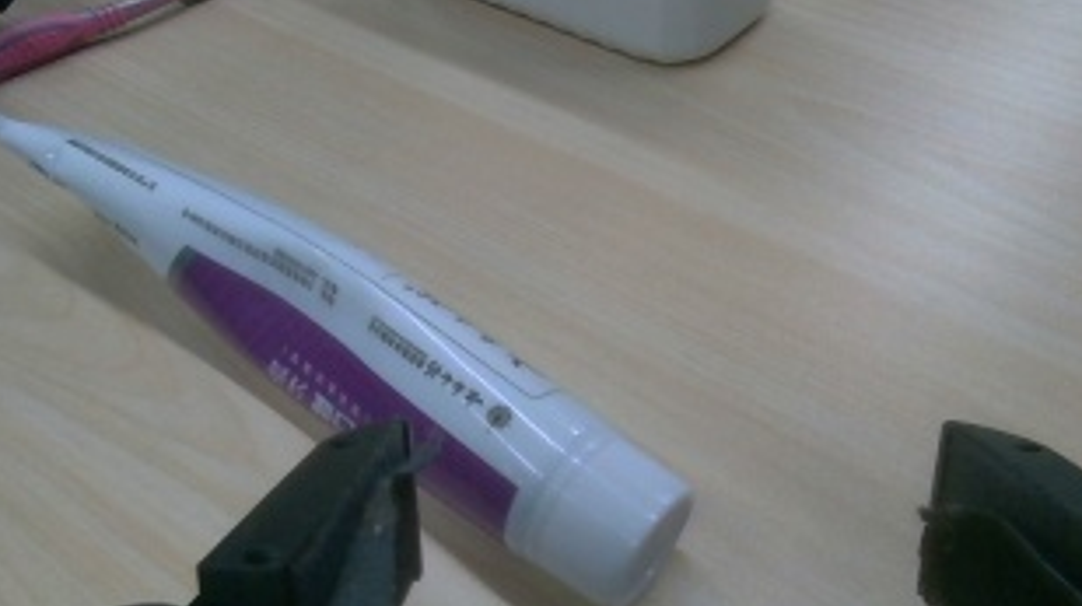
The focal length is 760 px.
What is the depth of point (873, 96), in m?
0.248
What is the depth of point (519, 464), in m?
0.133
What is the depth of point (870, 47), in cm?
26.5
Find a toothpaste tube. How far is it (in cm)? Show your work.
Position in the image: (330, 341)
Endpoints: (287, 392), (379, 260)
Span in pixels = √((379 - 287)² + (392 - 260)²) = 161 px
Real span ≈ 3.6 cm
Distance = focal length × real span / span in pixels = 760 × 3.6 / 161 = 17.0 cm
